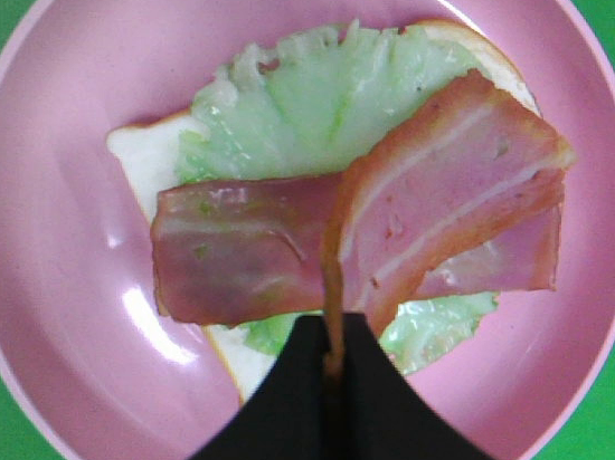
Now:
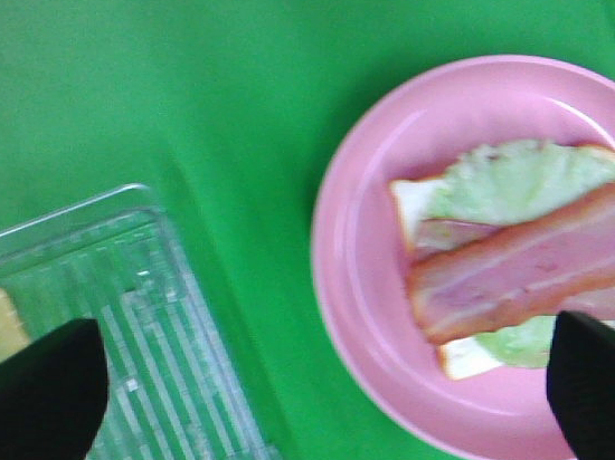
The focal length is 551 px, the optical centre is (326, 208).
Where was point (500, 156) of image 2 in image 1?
[280, 62]
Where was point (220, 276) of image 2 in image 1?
out of view
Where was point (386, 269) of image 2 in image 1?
[144, 274]
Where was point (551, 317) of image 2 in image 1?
[401, 305]
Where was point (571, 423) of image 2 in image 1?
on the gripper
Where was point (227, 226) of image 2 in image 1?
out of view
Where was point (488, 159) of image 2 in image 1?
[260, 68]
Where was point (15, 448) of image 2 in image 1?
on the gripper
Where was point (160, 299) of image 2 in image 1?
out of view
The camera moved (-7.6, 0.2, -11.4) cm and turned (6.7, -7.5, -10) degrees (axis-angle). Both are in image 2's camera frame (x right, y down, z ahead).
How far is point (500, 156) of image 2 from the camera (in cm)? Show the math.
In image 1: (280, 62)
Lens distortion: small
Without the rotation = (280, 62) rotated by (-6.7, 7.5, 10) degrees = (372, 130)
Parallax in x = 372 - 500 = -128 px
Pixels from centre = 372 - 326 = 46 px
Depth = (focal length * move right - pixels from centre * move ahead) / parallax = (551 * (-7.6) - 46 * (-11.4)) / (-128) = (-4187.6 - (-524.4)) / (-128) = -3663.2 / (-128) = 28.6 cm
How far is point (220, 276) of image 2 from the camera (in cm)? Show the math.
In image 1: out of view, so can't triangulate
Depth ≈ 30.9 cm
